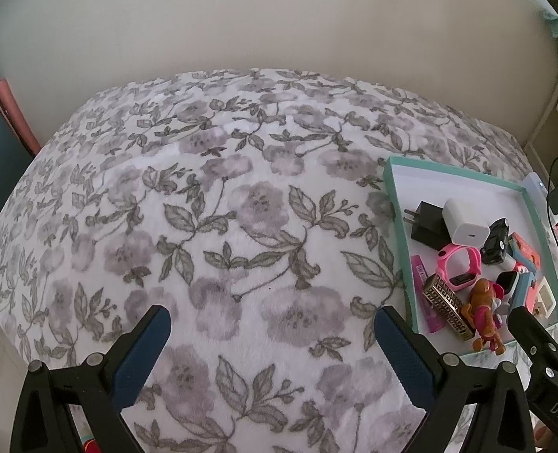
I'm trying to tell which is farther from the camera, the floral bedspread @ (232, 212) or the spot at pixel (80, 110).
spot at pixel (80, 110)
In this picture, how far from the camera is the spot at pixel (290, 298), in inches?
8.5
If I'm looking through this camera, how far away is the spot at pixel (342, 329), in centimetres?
19.9
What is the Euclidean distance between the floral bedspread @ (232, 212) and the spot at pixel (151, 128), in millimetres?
265
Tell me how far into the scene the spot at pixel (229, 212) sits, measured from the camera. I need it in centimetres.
26.7
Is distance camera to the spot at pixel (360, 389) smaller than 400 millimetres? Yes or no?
yes
